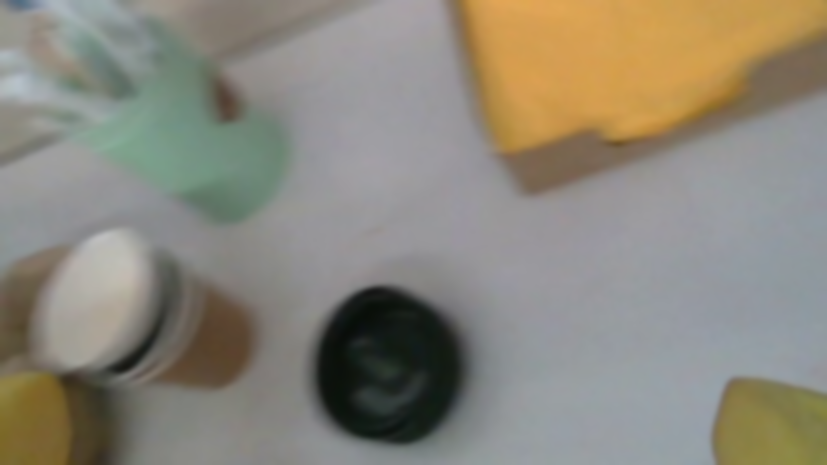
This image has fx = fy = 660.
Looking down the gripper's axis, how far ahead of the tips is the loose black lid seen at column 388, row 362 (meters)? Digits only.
0.234
